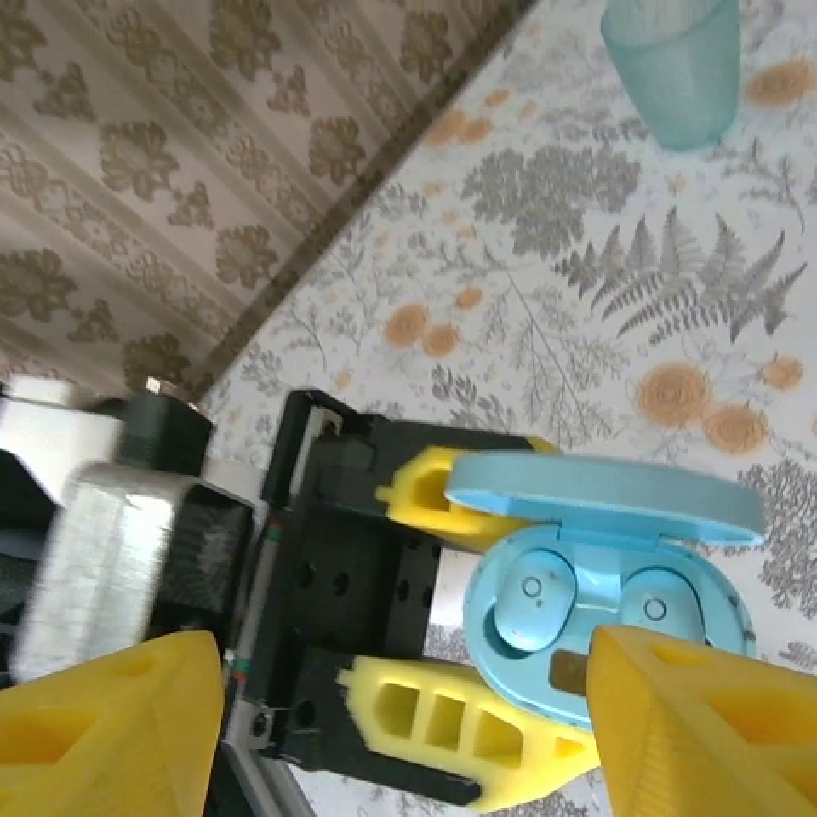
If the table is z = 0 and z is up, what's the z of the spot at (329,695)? 22.7 cm
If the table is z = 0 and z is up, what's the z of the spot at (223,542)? 27.3 cm
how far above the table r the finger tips 27.7 cm
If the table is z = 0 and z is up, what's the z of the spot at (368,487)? 23.4 cm
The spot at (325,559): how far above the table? 22.5 cm
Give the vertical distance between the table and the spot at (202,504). 28.3 cm
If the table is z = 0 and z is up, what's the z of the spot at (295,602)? 23.1 cm
